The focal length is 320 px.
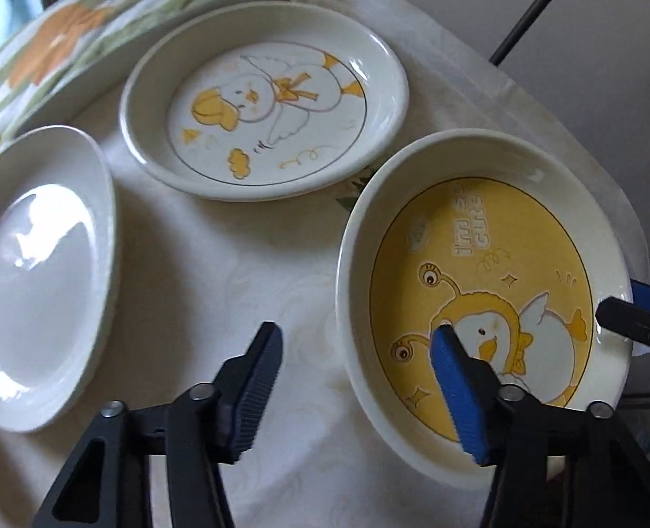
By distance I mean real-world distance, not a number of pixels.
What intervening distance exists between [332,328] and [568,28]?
0.558 metres

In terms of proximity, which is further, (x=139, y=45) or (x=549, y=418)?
(x=139, y=45)

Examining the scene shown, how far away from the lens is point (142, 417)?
80 mm

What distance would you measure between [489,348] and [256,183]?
160 millimetres

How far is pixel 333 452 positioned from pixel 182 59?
10.73 inches

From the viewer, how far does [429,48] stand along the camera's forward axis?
0.175 meters

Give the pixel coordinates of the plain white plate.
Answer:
[27, 279]

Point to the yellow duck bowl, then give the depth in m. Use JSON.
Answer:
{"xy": [485, 295], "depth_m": 0.162}

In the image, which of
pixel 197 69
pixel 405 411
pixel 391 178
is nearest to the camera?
pixel 405 411

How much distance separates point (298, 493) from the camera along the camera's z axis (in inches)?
5.43

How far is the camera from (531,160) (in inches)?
6.56

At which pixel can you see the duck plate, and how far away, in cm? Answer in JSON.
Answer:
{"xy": [263, 95], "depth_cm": 20.2}

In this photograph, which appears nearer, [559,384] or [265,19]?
[559,384]

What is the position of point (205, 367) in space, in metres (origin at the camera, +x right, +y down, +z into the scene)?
(-0.061, 0.052, 0.152)

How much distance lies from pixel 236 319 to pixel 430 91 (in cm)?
19.6

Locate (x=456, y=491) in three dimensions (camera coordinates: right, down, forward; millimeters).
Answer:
(72, 135, 144)

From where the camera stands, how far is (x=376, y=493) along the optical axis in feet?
0.464

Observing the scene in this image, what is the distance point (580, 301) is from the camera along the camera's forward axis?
0.165 meters

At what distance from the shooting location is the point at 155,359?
0.149 meters

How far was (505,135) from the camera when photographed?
0.162 meters
